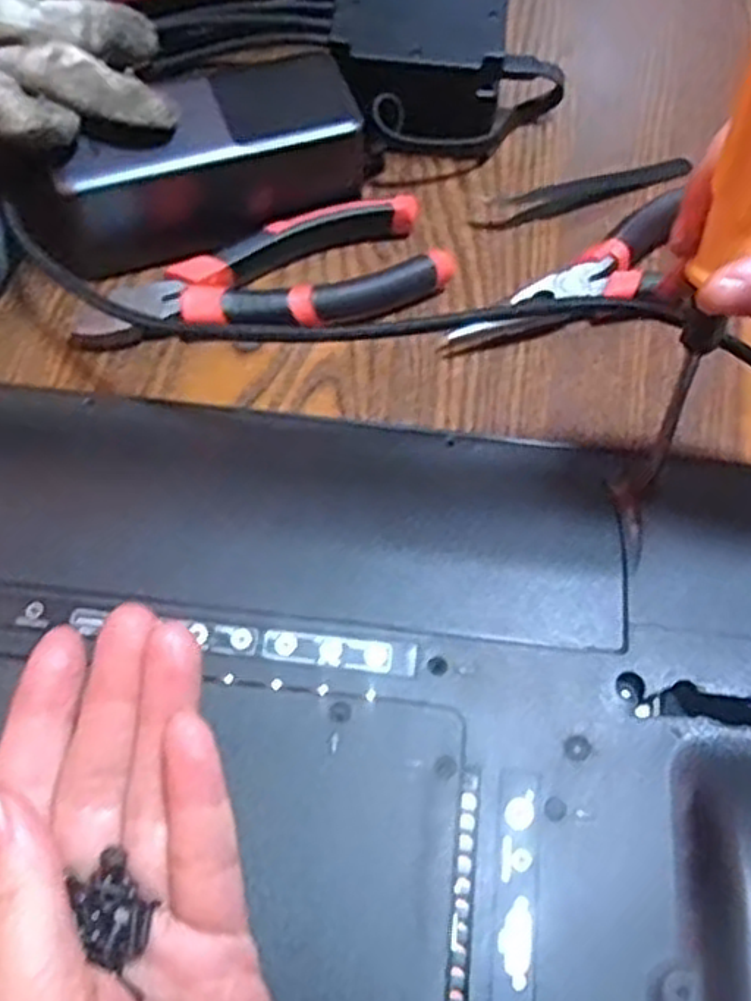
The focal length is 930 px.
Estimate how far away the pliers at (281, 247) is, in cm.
40.1
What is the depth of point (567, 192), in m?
0.437
